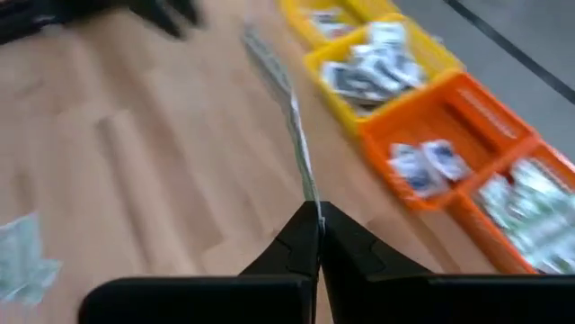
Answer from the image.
(1) Depth to point (479, 265), please.
a: 3cm
b: 30cm
c: 6cm
d: 14cm
Solution: b
(2) Point (359, 114) is how far from the camera?
a: 36cm
b: 24cm
Solution: a
(3) Report the depth value at point (154, 104).
a: 22cm
b: 40cm
Solution: b
(4) What is the Euclidean distance between point (480, 259) and point (154, 104)?
a: 43cm
b: 25cm
c: 15cm
d: 9cm
Solution: a
(5) In this picture, how far from the camera is point (67, 214)?
a: 33cm
b: 18cm
Solution: a
(6) If I drew a straight line from point (453, 105) to point (96, 194), how long would it be?
a: 22cm
b: 44cm
c: 92cm
Solution: b
(7) Tell me if point (96, 194) is nearer to the camera than 50cm.
a: Yes
b: No
Solution: a
(8) i need the depth for point (453, 105)
a: 19cm
b: 36cm
c: 70cm
d: 10cm
Solution: b
